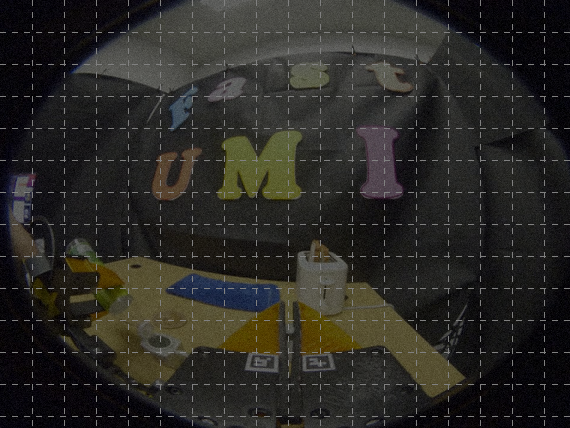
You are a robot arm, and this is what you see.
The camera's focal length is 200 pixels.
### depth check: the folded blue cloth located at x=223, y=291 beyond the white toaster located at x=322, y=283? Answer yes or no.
Yes

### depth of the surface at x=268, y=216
27.4 in, roughly.

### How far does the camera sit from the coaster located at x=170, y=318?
I'd say 13.5 in.

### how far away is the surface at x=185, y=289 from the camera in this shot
Maybe 20.7 in.

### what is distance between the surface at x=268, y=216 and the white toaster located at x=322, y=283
They're about 14.3 in apart.

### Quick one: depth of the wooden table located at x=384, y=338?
Somewhere near 11.3 in.

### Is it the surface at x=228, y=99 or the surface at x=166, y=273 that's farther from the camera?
the surface at x=228, y=99

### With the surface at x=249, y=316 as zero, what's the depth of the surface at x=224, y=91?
15.0 in, approximately.

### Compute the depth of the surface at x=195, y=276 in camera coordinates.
I'd estimate 25.5 in.

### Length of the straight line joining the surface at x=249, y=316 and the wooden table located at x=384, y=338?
Just about 13.6 in.

